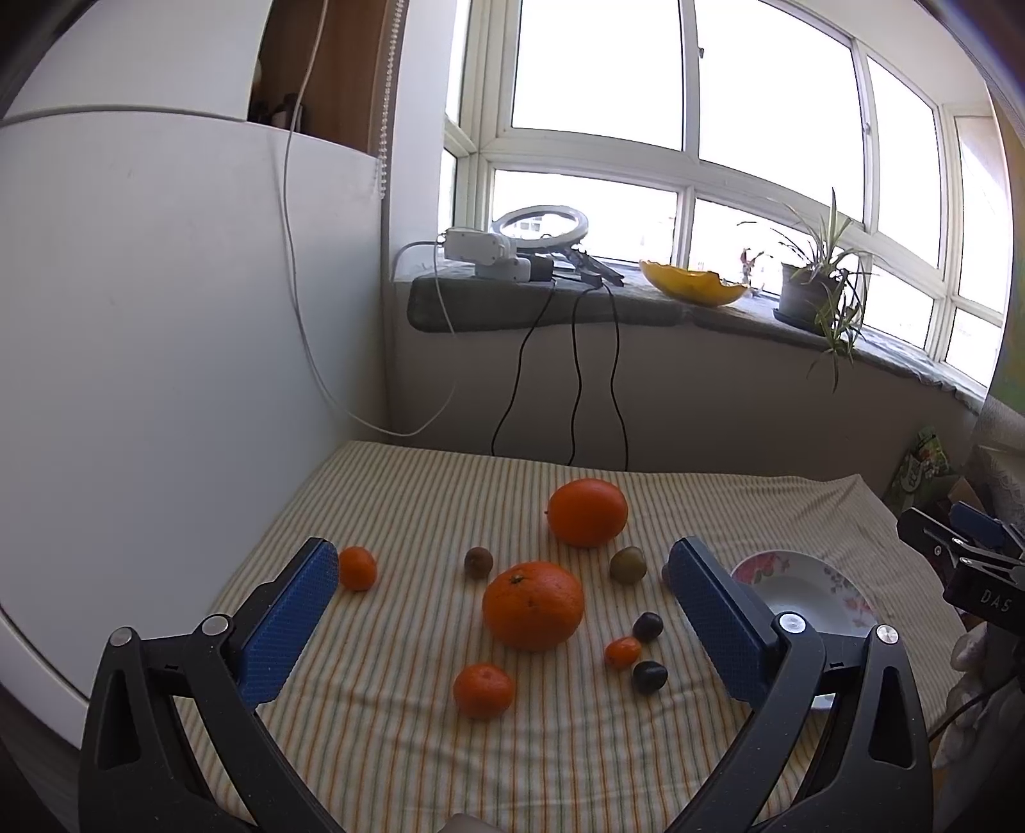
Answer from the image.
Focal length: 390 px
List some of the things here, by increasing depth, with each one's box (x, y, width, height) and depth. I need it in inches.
orange fruit: [452, 663, 62, 56], 7.8 in
black round fruit: [632, 660, 36, 35], 8.5 in
orange fruit: [604, 636, 37, 34], 9.2 in
orange fruit: [482, 561, 102, 91], 9.4 in
black round fruit: [632, 611, 32, 32], 10.1 in
orange fruit: [338, 547, 39, 44], 11.3 in
brown round fruit: [609, 547, 38, 38], 12.2 in
brown round fruit: [464, 547, 30, 33], 12.4 in
orange fruit: [547, 479, 81, 69], 13.1 in
yellow bowl: [640, 261, 106, 46], 20.3 in
white ring light: [491, 205, 98, 46], 32.4 in

